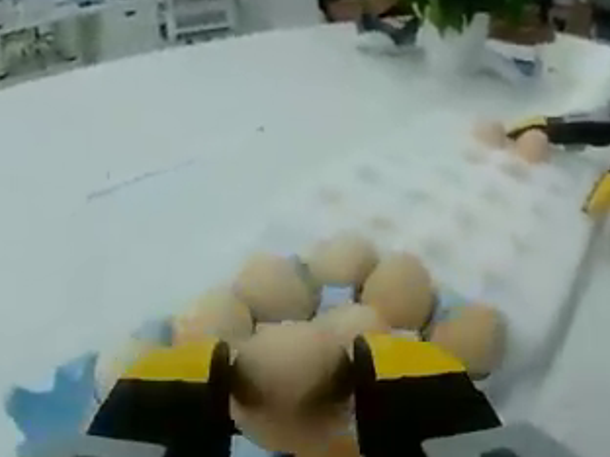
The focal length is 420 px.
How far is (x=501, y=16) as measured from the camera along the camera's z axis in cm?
68.8

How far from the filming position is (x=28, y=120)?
56.3 cm

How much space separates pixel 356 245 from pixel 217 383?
0.17 metres

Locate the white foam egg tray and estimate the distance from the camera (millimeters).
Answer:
(452, 202), 332 millimeters

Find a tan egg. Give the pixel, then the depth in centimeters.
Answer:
(292,389), 10.4 centimeters

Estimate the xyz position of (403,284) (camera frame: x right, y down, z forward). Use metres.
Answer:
(0.055, 0.032, 0.226)

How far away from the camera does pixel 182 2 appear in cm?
238.6

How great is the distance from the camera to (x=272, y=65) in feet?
2.60

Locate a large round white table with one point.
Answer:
(14, 237)

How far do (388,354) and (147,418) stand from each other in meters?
0.06

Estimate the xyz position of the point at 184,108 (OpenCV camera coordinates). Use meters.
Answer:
(-0.184, -0.180, 0.594)

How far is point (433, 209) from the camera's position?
0.32 metres

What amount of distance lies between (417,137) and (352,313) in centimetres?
29.0

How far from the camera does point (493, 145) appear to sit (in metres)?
0.41

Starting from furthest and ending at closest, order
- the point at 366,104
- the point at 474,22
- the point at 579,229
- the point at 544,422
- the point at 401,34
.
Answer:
the point at 401,34
the point at 474,22
the point at 366,104
the point at 579,229
the point at 544,422

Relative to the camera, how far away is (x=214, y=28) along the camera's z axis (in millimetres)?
2585

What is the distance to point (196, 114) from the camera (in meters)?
0.57

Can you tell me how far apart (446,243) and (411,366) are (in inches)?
8.16

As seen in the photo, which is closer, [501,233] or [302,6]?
[501,233]

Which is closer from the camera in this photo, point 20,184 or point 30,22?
point 20,184
